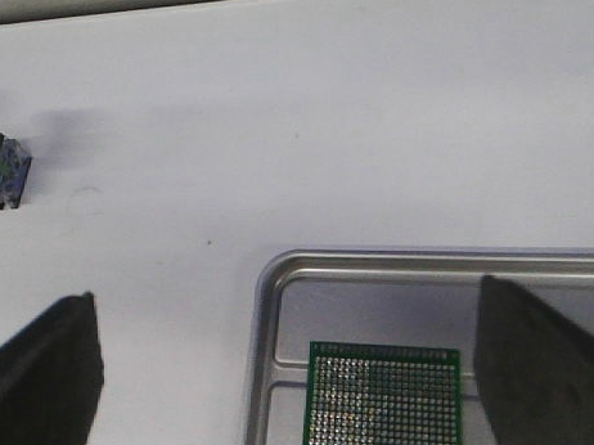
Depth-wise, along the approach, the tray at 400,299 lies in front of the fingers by 5.2 in.
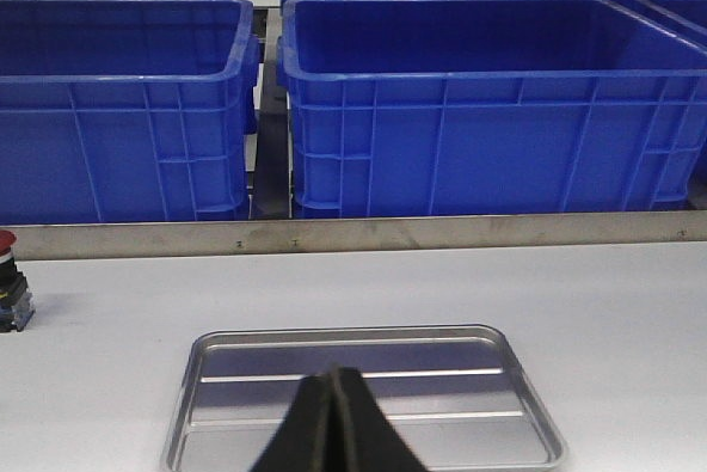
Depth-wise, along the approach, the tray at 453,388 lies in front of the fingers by 10.0 in.
